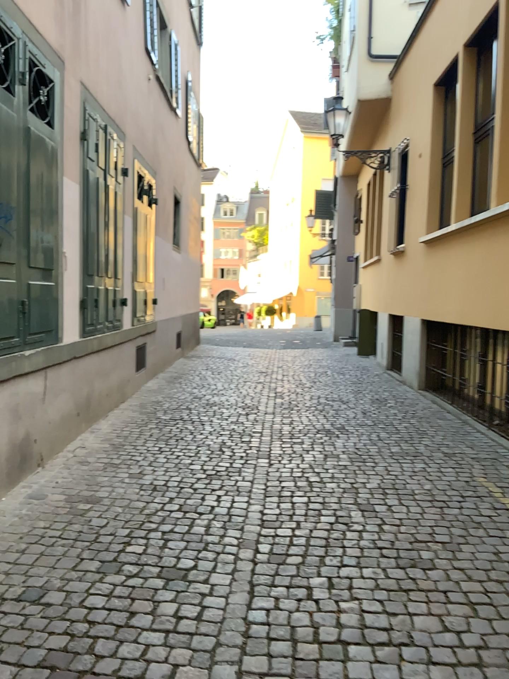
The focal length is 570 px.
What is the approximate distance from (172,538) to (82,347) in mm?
2362

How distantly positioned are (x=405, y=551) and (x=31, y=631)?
1786 mm

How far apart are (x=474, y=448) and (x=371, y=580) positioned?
2446 millimetres

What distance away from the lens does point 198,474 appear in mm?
4090

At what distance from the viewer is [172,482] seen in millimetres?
3912

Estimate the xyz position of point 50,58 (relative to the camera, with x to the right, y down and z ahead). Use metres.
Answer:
(-1.51, -2.03, 4.22)

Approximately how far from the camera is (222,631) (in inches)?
88.3

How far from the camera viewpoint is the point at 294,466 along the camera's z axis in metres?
4.30

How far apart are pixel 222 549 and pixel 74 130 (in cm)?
363

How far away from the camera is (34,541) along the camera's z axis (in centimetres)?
298

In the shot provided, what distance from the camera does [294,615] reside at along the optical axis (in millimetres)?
2344

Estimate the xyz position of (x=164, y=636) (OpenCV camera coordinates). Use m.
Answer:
(-0.34, 1.17, 2.19)

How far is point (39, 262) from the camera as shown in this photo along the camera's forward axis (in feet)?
13.2

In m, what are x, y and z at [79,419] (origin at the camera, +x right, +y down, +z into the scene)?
(-1.50, 0.75, 4.89)

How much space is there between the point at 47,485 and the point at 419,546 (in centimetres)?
238

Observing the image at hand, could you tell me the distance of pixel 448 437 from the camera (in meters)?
4.96

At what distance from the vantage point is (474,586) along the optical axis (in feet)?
8.43

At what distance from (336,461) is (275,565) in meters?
1.70
